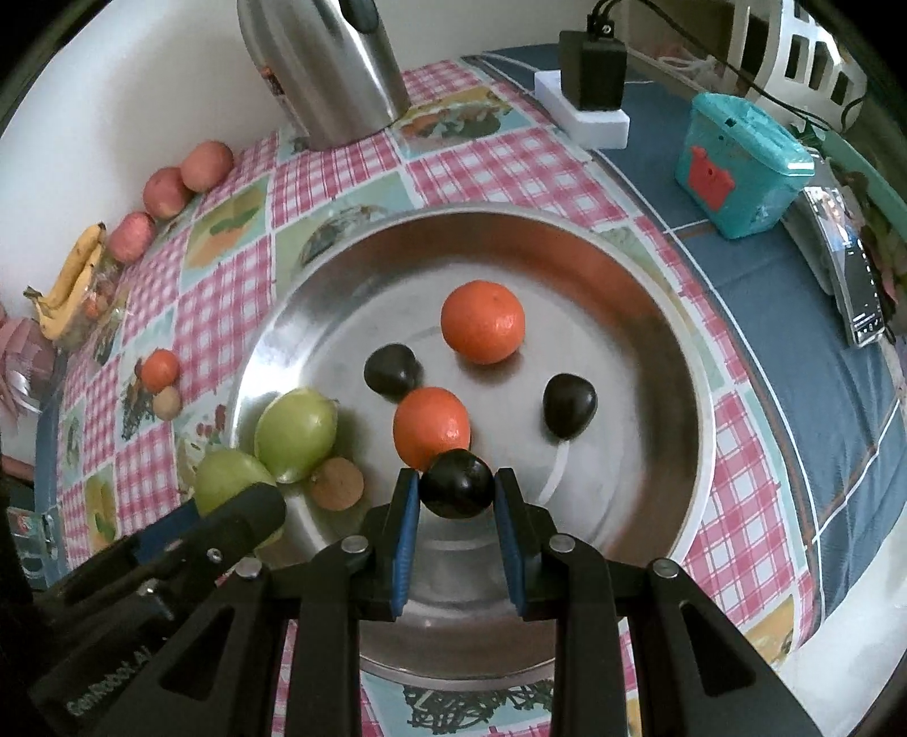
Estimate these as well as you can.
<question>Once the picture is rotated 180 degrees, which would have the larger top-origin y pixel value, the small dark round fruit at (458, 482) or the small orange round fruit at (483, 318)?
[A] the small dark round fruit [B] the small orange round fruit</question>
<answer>[B]</answer>
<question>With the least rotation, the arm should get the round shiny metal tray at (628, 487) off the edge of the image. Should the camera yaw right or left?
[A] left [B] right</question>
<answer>[A]</answer>
